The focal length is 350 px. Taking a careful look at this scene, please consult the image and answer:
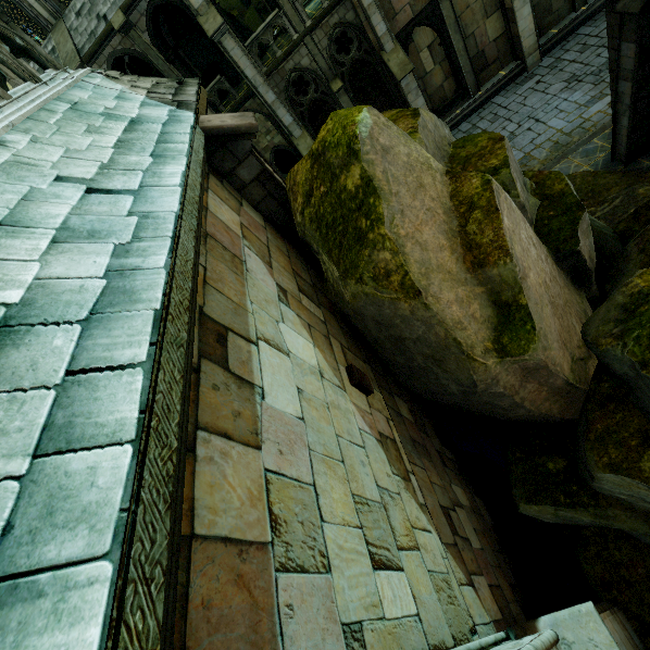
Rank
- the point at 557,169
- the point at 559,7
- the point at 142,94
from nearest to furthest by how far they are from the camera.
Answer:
the point at 142,94 → the point at 557,169 → the point at 559,7

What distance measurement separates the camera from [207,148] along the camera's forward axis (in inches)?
218

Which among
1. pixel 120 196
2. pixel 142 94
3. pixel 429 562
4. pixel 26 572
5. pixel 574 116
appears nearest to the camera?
pixel 26 572

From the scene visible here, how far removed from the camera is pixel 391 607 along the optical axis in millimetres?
2929

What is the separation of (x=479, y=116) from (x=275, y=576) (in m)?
23.6

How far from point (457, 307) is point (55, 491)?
14.1ft

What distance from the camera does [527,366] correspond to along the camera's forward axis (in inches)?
182

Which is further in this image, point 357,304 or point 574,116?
point 574,116

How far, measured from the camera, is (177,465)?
1.86 meters

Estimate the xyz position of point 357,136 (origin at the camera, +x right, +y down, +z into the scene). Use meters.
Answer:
(0.40, -2.36, 4.34)

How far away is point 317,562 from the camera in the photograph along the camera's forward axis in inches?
99.4

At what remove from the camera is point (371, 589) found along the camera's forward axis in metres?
2.84

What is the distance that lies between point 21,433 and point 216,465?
3.61 ft

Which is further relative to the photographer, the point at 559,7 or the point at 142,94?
the point at 559,7

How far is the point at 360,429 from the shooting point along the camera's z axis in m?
4.52

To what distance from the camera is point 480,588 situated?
15.5 ft

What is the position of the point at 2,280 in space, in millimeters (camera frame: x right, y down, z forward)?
(-1935, -264, 2090)

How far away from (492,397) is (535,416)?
107 centimetres

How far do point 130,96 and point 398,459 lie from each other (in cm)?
691

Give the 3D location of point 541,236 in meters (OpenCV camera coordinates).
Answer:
(3.76, -1.54, 6.02)

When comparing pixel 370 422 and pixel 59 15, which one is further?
pixel 59 15

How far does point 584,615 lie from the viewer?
370 cm

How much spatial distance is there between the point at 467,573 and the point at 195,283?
504cm
